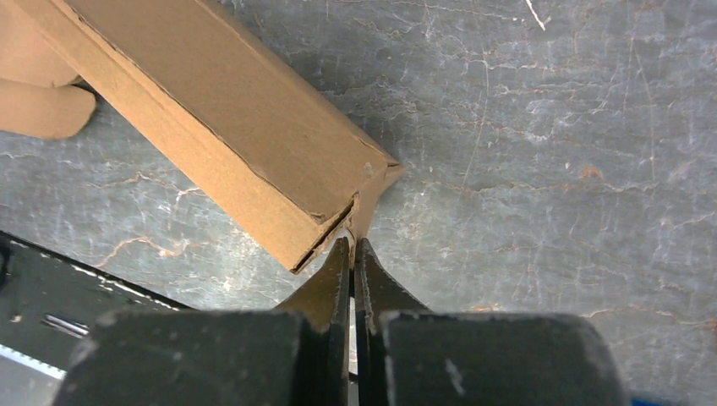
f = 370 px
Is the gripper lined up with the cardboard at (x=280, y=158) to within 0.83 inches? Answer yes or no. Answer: No.
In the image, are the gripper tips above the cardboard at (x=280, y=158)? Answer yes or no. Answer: No.
